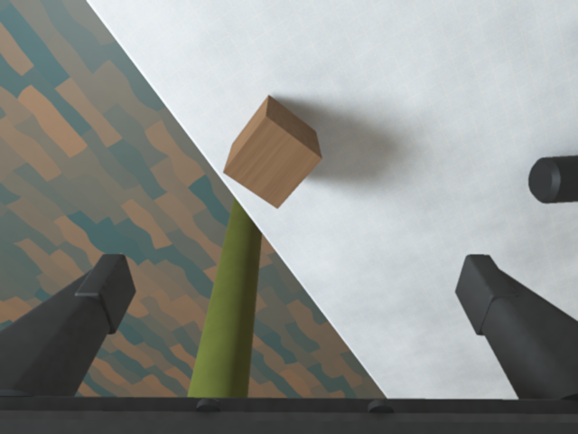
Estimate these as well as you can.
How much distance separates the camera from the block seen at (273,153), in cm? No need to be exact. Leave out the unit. 20
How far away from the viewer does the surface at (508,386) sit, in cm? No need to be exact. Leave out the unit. 38
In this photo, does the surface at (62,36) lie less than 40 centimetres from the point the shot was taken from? no
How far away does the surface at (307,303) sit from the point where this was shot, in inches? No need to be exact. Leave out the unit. 53
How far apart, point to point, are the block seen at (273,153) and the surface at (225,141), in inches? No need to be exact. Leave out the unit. 2
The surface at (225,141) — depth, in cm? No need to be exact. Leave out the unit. 25
